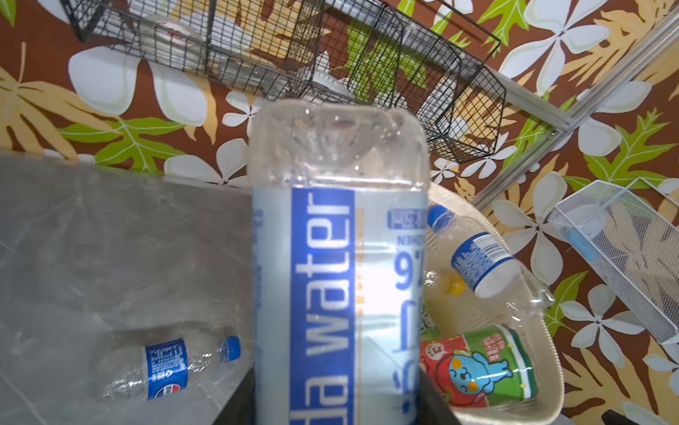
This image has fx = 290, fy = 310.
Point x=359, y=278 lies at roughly 0.067 m from the camera.
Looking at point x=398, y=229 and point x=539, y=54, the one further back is point x=539, y=54.
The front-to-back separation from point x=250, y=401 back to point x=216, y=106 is 0.437 m.
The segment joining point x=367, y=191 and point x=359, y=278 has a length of 0.019 m.
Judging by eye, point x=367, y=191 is 0.068 m from the camera.
